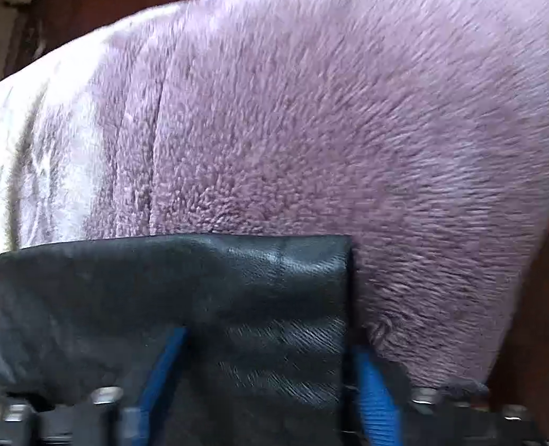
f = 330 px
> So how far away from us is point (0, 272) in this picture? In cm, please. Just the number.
18
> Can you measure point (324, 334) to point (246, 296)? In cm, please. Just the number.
3
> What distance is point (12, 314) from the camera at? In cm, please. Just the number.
17
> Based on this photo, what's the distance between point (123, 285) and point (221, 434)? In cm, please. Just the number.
8
